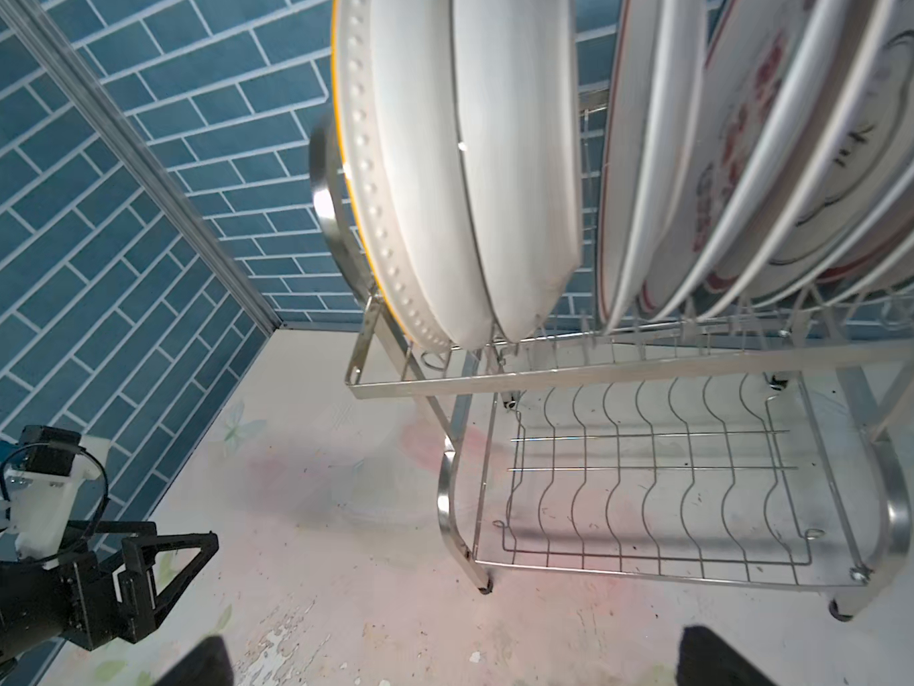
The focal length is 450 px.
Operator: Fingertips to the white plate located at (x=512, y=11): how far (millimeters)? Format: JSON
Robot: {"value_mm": 209}
